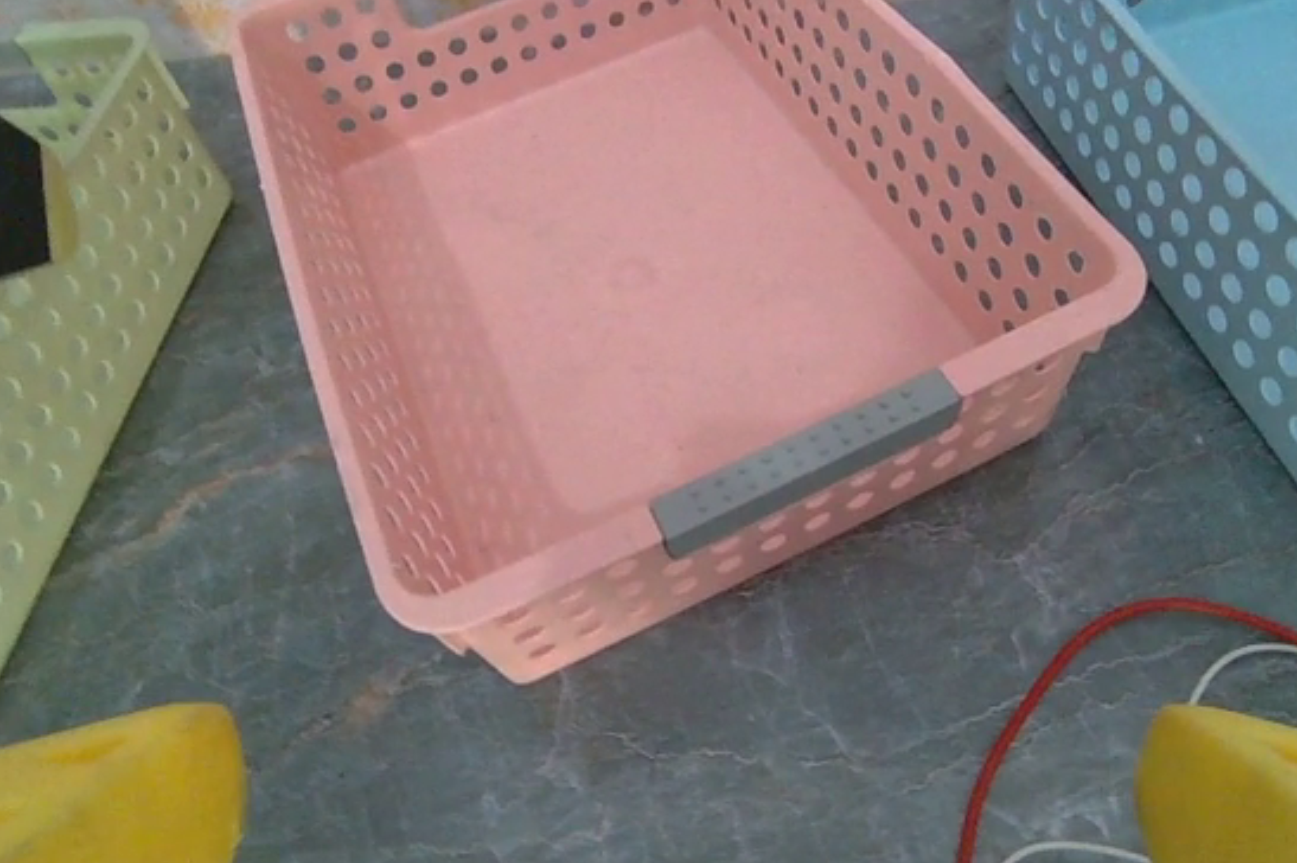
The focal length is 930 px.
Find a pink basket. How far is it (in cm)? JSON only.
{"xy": [674, 266], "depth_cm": 36.5}
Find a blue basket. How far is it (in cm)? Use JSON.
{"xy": [1224, 65], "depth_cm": 38.8}
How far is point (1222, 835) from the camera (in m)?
0.080
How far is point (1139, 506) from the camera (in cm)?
29.0
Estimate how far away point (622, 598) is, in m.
0.255
